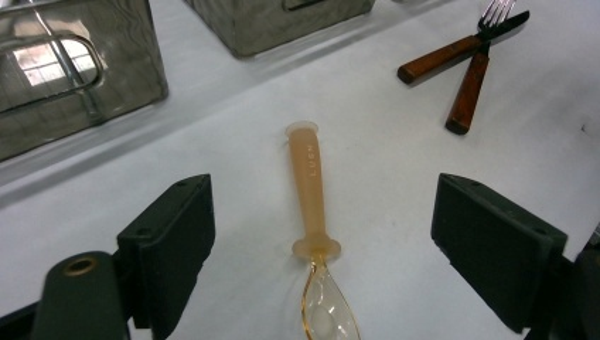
Query: How much distance lies between the amber spoon at pixel [312, 206] and the point at [105, 216], point to point, in cm? Leave out the unit.
Result: 10.8
Query: What's the length of the vector from the point at [371, 241] to the point at [215, 126], in cm? Leave out the unit.
Result: 11.9
Query: Next, the distance between the point at [147, 281] and the point at [150, 257]. In cm, please. Leave out the unit.
Result: 0.5
Query: Tell me the distance from the camera to the point at [415, 20]. In cm, please. Leave out the unit.
Result: 29.5
